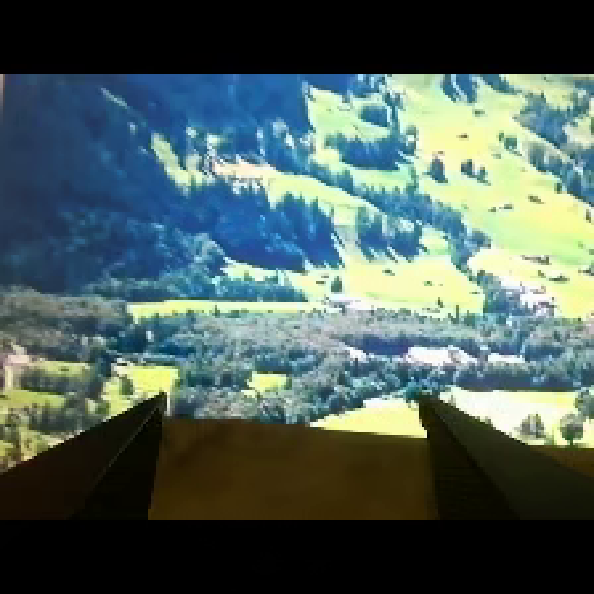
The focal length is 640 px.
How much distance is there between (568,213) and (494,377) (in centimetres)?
11.9

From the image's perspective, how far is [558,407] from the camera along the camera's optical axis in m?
0.406

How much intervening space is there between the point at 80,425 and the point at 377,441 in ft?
0.769

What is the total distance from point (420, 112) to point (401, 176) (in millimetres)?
48

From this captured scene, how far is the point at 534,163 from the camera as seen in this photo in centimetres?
42.9

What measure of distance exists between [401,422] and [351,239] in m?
0.132

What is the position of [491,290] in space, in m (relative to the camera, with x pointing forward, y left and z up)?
(0.425, -0.142, 0.011)

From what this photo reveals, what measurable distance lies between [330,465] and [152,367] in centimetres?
16.4

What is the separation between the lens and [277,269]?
46.7cm

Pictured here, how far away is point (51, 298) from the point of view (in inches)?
20.21

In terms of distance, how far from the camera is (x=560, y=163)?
425 mm

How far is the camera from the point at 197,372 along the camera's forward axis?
474 millimetres

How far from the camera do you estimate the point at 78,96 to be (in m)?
0.521

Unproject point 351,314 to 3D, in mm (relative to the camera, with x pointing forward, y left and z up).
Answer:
(449, -51, -5)

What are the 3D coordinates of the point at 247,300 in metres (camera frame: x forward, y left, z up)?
(0.471, 0.023, 0.004)

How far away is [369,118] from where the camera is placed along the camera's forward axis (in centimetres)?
45.9

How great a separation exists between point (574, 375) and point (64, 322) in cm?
37.5

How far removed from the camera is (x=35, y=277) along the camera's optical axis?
20.41 inches
